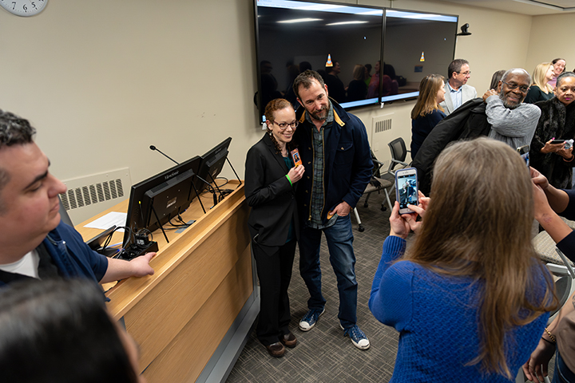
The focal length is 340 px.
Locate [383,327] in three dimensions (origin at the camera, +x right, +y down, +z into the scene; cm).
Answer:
(65, 92, 231)

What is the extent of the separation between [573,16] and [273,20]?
812cm

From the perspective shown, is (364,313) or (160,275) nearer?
(160,275)

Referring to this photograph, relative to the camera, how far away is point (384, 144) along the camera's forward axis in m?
5.32

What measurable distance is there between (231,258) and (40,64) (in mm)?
1838

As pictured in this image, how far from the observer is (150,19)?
269 cm

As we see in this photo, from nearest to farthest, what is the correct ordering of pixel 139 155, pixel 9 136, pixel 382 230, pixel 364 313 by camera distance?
pixel 9 136, pixel 364 313, pixel 139 155, pixel 382 230

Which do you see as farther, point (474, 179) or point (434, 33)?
point (434, 33)

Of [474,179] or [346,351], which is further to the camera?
[346,351]

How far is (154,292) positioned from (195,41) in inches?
93.7

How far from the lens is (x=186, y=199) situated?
6.16 feet

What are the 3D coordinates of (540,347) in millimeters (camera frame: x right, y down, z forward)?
(954, 589, 1286)

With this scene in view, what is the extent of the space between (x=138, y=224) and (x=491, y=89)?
3.00 m

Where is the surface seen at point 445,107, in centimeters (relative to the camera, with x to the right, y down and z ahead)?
(173, -92, 373)

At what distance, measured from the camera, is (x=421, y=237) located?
873 mm

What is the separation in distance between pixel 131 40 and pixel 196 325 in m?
2.18

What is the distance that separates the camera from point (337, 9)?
3.86 meters

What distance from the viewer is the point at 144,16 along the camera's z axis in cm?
265

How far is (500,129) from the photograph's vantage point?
81.7 inches

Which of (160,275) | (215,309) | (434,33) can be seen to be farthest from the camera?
(434,33)

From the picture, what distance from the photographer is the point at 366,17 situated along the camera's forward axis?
4219 mm

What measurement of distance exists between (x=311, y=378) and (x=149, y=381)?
945 mm

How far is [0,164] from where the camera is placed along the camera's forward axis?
707 mm
